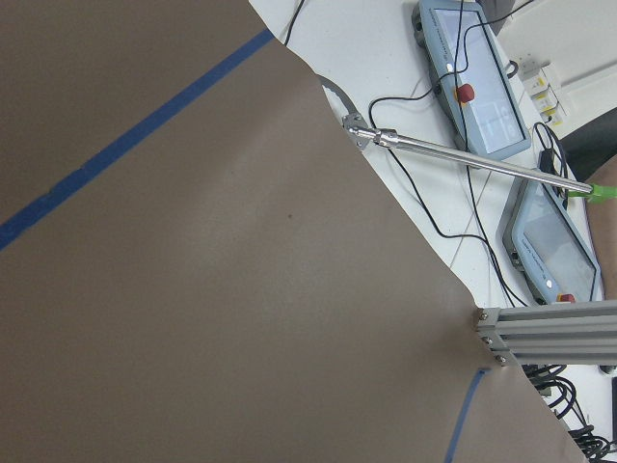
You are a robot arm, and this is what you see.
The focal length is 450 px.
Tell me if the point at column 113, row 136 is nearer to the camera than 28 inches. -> Yes.
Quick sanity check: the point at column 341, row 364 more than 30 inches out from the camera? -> No.
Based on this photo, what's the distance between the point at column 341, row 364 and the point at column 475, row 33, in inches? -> About 28.5 inches.
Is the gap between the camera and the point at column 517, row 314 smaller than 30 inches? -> Yes.
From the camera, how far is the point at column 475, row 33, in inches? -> About 32.7 inches.
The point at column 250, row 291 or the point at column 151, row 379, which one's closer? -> The point at column 151, row 379.
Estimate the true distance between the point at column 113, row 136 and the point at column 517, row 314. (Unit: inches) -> About 16.3 inches.
